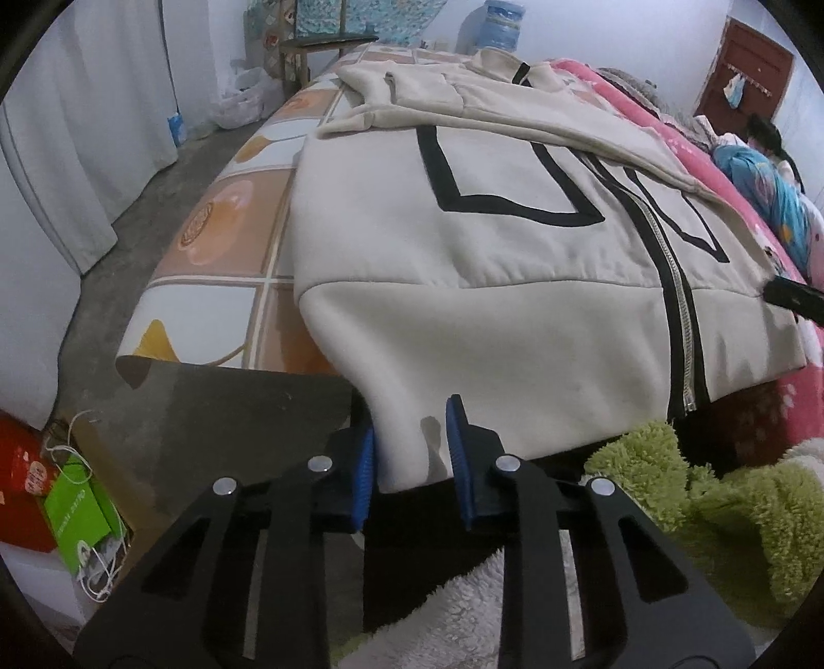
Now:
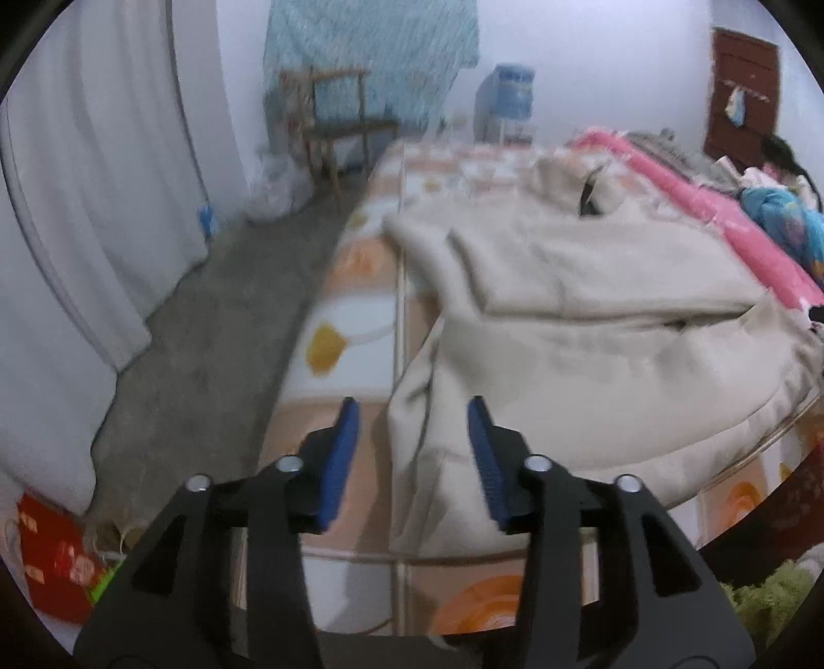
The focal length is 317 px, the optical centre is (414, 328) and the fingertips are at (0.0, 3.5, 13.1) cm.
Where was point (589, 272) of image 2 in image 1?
[501, 106]
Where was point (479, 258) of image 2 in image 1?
[402, 83]
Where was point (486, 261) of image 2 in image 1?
[408, 85]
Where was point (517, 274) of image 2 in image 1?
[431, 92]
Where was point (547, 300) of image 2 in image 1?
[452, 105]
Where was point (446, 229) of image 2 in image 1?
[383, 73]
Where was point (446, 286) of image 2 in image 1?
[370, 92]
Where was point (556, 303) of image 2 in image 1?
[459, 107]
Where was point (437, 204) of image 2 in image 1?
[379, 64]
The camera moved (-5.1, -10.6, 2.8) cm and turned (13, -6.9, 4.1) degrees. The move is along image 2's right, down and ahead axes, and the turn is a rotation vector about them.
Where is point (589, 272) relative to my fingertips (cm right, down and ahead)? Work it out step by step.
In image 1: (501, 106)
Lens distortion: too large to triangulate
Estimated depth ≈ 25.0 cm
Right of the camera ≈ 15.8 cm
Down from the camera ≈ -5.0 cm
Offset = (right, down, depth) - fingertips = (15.8, -5.0, 25.0) - (0.0, 3.5, 13.1) = (15.8, -8.5, 11.9) cm
Between the fingers? no
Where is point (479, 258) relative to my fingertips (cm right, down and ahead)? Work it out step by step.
In image 1: (402, 83)
Lens distortion: too large to triangulate
Estimated depth ≈ 25.5 cm
Right of the camera ≈ 5.4 cm
Down from the camera ≈ -5.8 cm
Offset = (right, down, depth) - fingertips = (5.4, -5.8, 25.5) - (0.0, 3.5, 13.1) = (5.4, -9.3, 12.4) cm
Between the fingers? no
